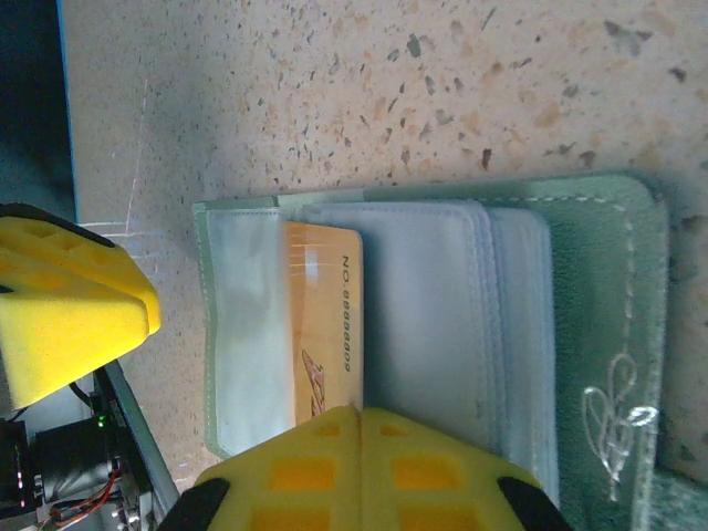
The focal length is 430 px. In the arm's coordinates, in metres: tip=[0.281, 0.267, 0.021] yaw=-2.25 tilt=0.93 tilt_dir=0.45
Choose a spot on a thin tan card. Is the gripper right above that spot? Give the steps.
Thin tan card: pixel (325, 253)
Going straight down, the gripper lands at: (405, 413)
Offset right in the image ≈ -0.013 m
Offset up in the image ≈ 0.037 m
Image right, in the arm's axes = (cos(yaw), sin(yaw)) = (cos(-2.25), sin(-2.25)) = (-0.628, -0.778)
Image up, in the arm's axes = (-sin(yaw), cos(yaw)) = (0.778, -0.628)
Move = offset right × image right + offset up × image up = -0.013 × (-0.628, -0.778) + 0.037 × (0.778, -0.628) = (0.037, -0.013) m
Target = tip + move = (0.281, 0.267) + (0.037, -0.013) = (0.318, 0.254) m
Length of the move = √(0.037² + (-0.013)²) = 0.039 m
Lined up (within 0.02 m)? 0.039 ≥ 0.02, so no
